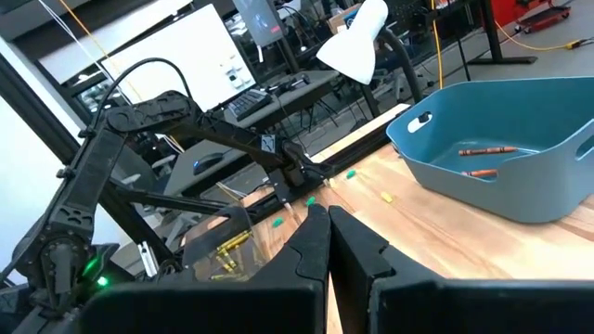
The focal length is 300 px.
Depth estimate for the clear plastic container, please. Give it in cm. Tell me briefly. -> Approximately 62.0 cm.
